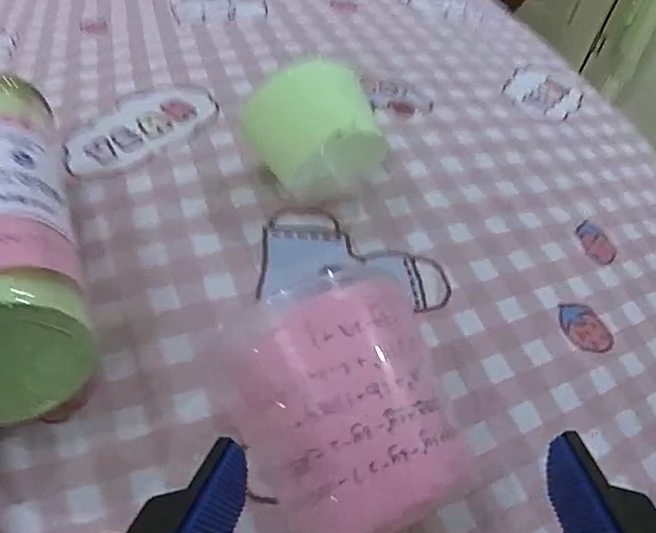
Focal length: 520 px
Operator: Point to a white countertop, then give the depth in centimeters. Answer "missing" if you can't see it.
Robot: missing
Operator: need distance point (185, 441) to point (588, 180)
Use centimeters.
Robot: 28.5
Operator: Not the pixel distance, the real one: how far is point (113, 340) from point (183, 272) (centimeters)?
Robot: 4.2
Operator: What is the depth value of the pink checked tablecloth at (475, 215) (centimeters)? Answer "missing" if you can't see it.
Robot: 26.7
